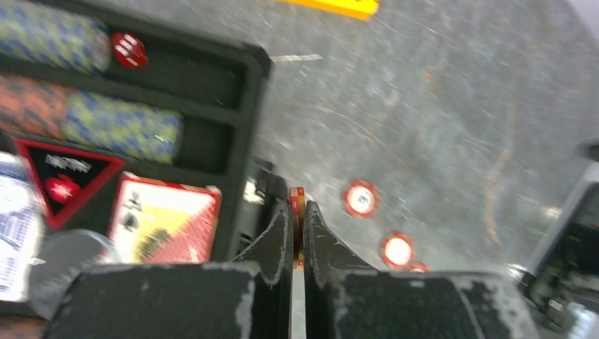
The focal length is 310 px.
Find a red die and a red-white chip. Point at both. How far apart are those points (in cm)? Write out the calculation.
Red die: at (128, 47), depth ≈ 22.7 cm
Red-white chip: at (360, 195), depth ≈ 32.6 cm
Gap in the image plane ≈ 22.6 cm
Depth gap = 32.6 - 22.7 = 9.9 cm
Distance = sqrt(gap in the image plane^2 + depth gap^2) = sqrt(22.6^2 + 9.9^2) = 24.7 cm
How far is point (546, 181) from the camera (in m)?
0.407
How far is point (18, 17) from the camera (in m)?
0.191
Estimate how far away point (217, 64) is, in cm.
25.5
